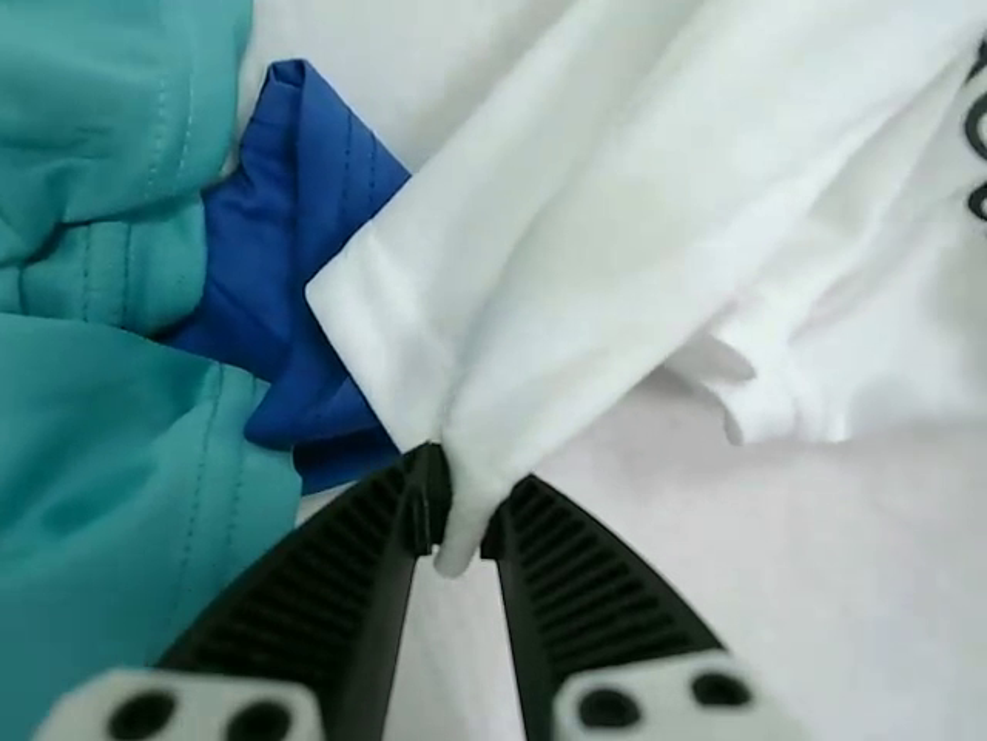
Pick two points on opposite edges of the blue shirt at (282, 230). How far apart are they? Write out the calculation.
Actual size ≈ 8.6 cm
Edges: (274, 450), (289, 61)
Size in pixels = sqrt((289 - 274)^2 + (450 - 61)^2) = 389 px
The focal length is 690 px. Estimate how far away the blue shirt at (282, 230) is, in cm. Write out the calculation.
Depth = focal length * actual size / size in pixels = 690 * 8.6 / 389 = 15.3 cm
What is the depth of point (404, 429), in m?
0.138
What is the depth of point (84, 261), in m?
0.143
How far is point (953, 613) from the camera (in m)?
0.166
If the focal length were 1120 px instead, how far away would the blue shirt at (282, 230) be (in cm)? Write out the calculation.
Depth = focal length * actual size / size in pixels = 1120 * 8.6 / 389 = 24.8 cm
